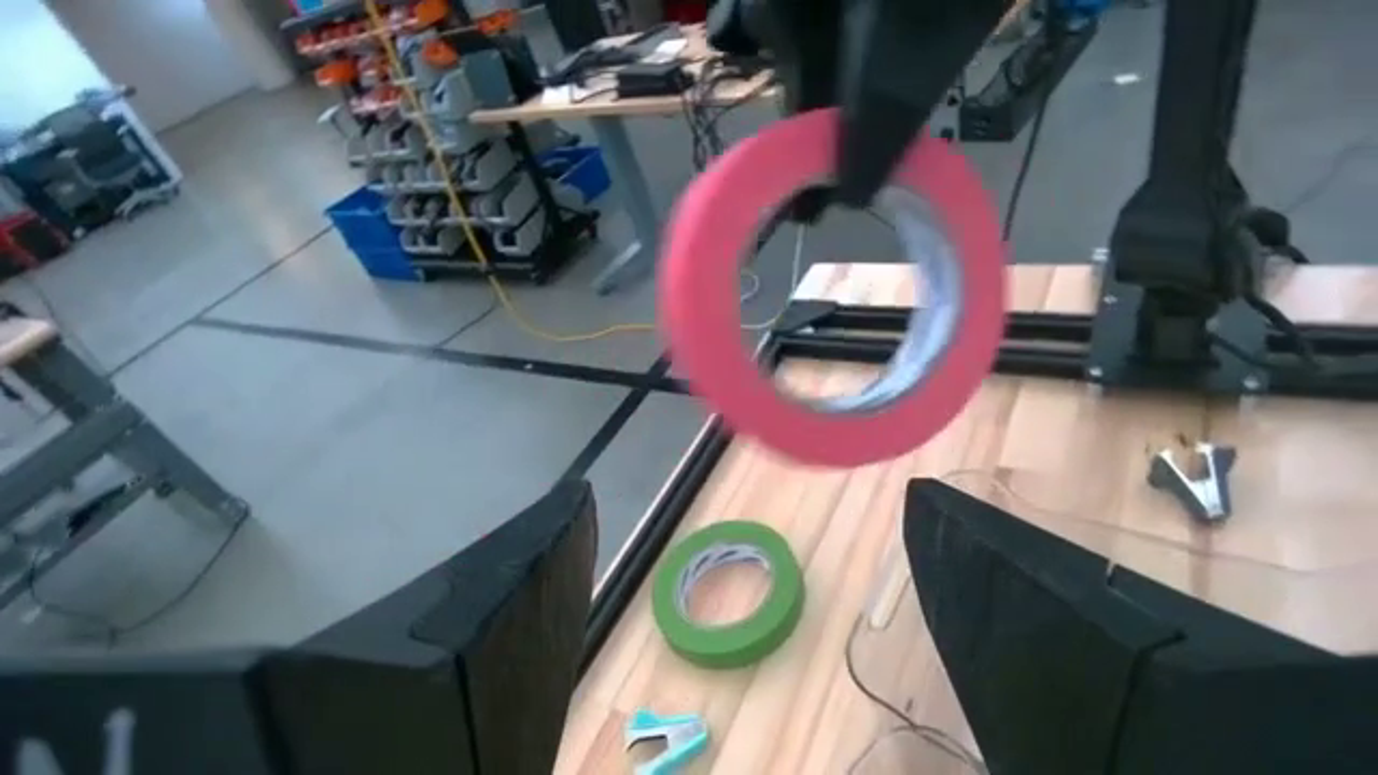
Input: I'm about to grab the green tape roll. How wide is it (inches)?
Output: about 4.6 in
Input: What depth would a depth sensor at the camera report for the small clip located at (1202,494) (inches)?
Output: about 19.4 in
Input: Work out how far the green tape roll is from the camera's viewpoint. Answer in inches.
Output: about 19.8 in
